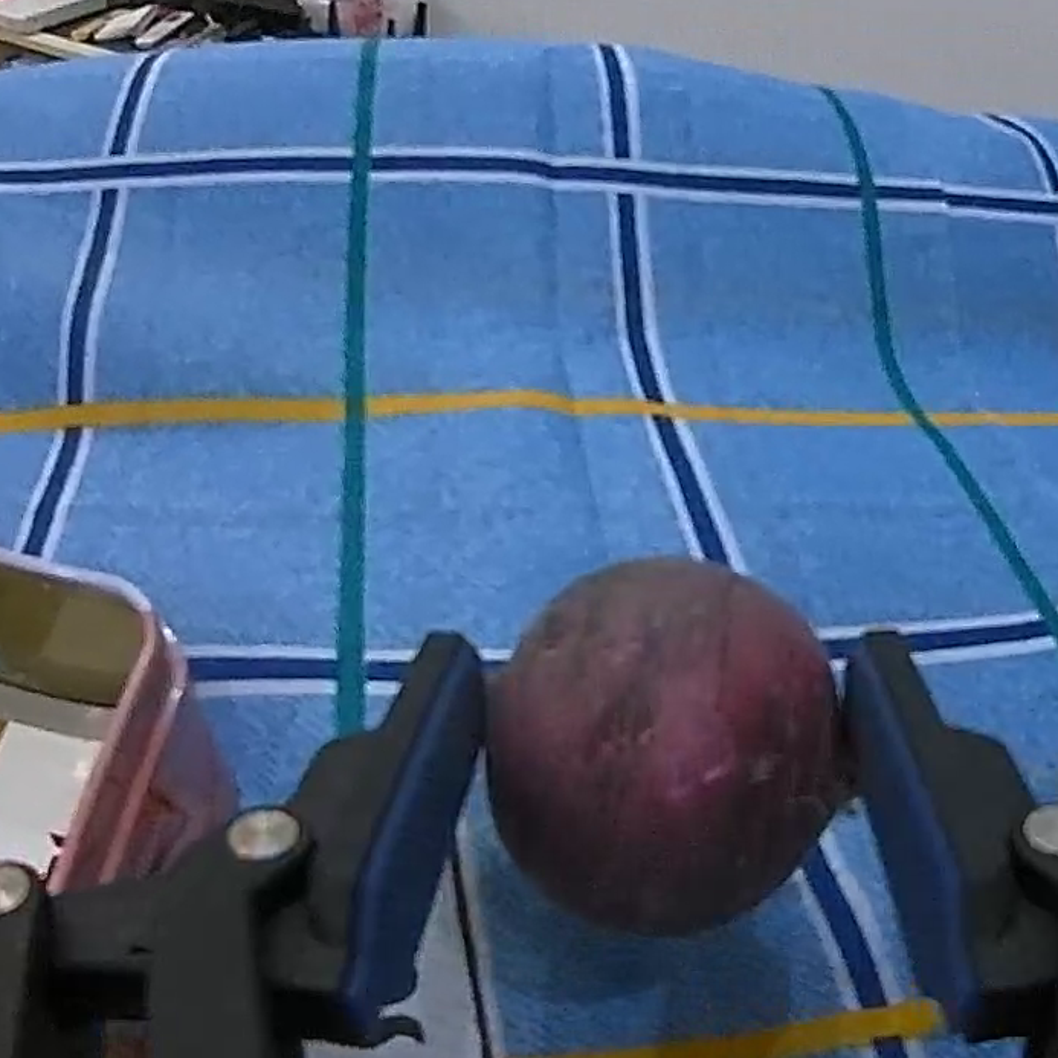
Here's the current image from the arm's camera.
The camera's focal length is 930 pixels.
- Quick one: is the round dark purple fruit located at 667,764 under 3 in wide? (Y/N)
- Y.
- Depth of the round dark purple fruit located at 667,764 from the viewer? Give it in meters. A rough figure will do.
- That's 0.10 m.
